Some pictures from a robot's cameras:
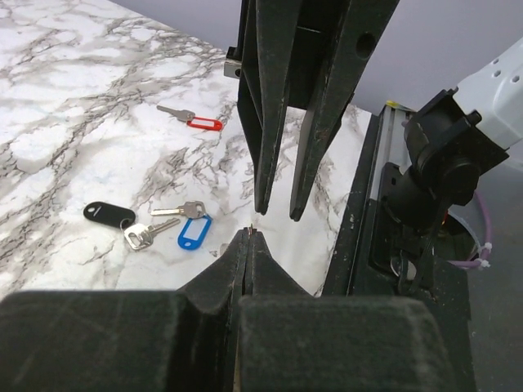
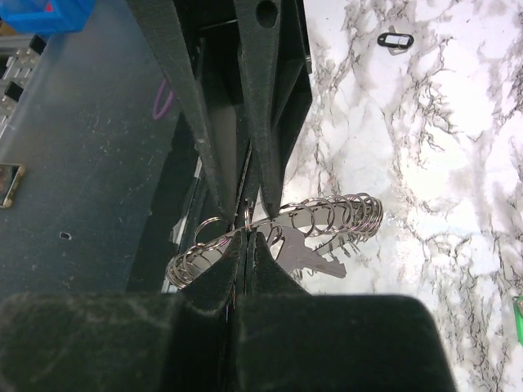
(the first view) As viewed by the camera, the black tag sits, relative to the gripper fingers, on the left.
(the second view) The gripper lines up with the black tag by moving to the right.
